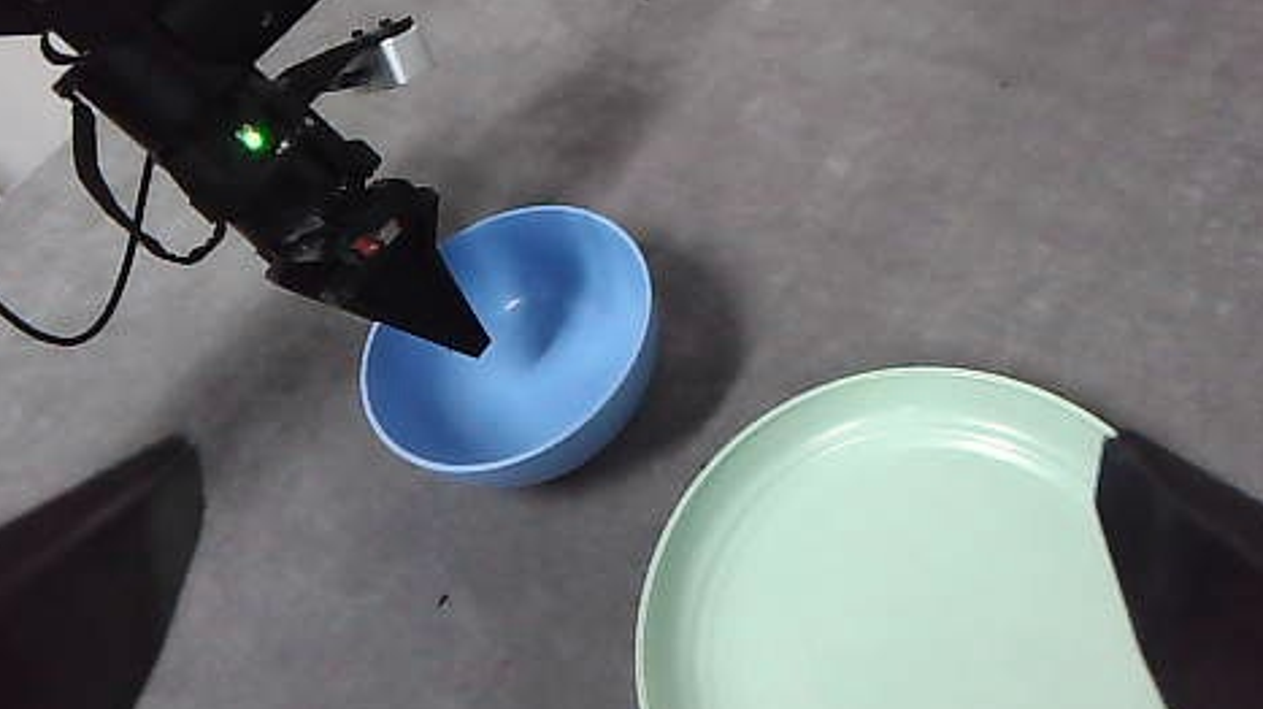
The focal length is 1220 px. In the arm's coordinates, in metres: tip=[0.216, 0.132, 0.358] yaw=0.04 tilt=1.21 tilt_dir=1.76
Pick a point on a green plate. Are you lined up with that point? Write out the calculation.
Green plate: at (888, 645)
Spot straight below the gripper: below the picture
Gap right in the picture: about -0.029 m
Gap up in the picture: about 0.134 m
Picture right, in the arm's axes = (cos(yaw), sin(yaw)) = (cos(0.04), sin(0.04)) = (0.999, 0.040)
Picture up, in the arm's axes = (-sin(yaw), cos(yaw)) = (-0.040, 0.999)
Move = gap right * picture right + gap up * picture up = -0.029 * (0.999, 0.040) + 0.134 * (-0.040, 0.999) = (-0.034, 0.133) m
Target = tip + move = (0.216, 0.132) + (-0.034, 0.133) = (0.182, 0.265) m
Distance to move = sqrt((-0.034)^2 + 0.133^2) = 0.137 m
Lined up (within 0.02 m)? 0.137 >= 0.02, so no
